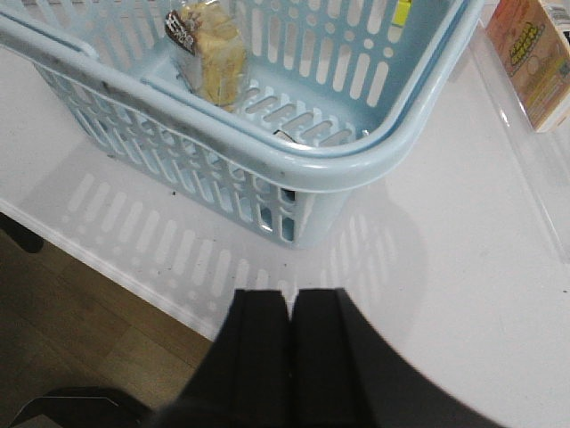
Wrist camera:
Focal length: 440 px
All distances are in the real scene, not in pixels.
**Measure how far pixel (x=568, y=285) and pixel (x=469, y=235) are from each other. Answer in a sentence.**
It comes to 3.5 inches.

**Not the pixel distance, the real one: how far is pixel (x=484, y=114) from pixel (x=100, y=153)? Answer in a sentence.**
I get 15.7 inches.

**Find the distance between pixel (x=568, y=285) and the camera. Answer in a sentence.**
Pixel (x=568, y=285) sits about 15.0 inches away.

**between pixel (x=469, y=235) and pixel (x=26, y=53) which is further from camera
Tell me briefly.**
Looks like pixel (x=469, y=235).

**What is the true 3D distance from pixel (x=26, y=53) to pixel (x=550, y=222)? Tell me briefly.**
Approximately 17.3 inches.

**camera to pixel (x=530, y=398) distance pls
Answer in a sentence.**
Its depth is about 13.3 inches.

